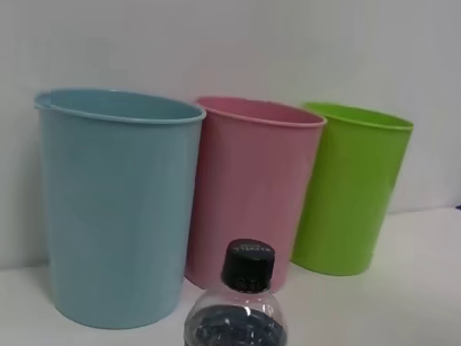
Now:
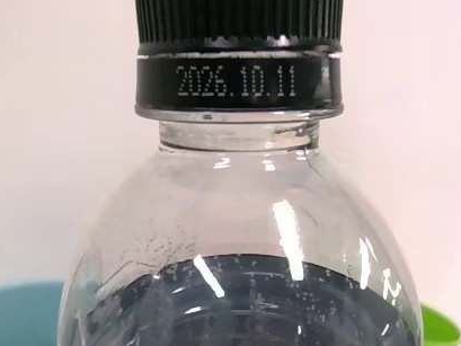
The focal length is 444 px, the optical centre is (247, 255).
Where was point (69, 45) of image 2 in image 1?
out of view
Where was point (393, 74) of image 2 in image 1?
out of view
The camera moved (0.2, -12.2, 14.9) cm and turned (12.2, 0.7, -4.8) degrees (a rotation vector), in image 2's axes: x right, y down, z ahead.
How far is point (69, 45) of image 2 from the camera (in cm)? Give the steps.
Match in image 1: out of view, so can't triangulate
Depth: about 34.4 cm
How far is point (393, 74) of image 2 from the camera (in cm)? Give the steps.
Match in image 1: out of view, so can't triangulate
Depth: about 50.5 cm
